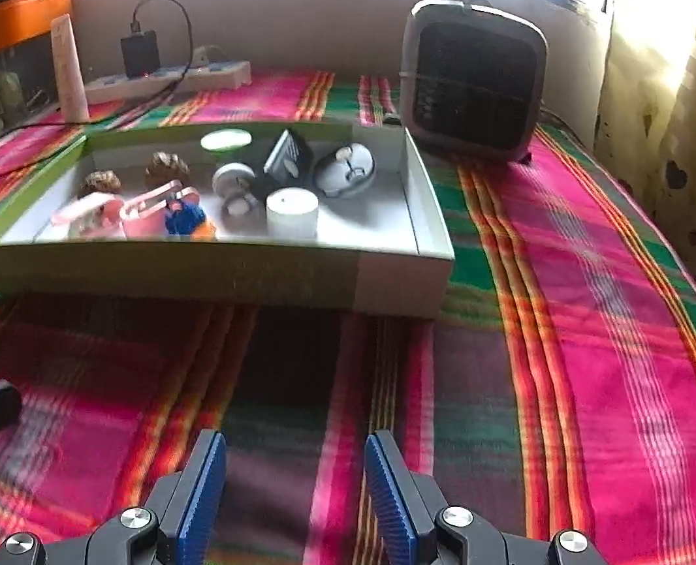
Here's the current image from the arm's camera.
the surface at (559, 74) or the surface at (107, 84) in front: surface at (107, 84)
the surface at (273, 487) depth value (inches): 4.5
less depth (the surface at (496, 303) vs the surface at (228, 196)): surface at (496, 303)
the surface at (33, 251) depth (from camera) (inches): 5.7
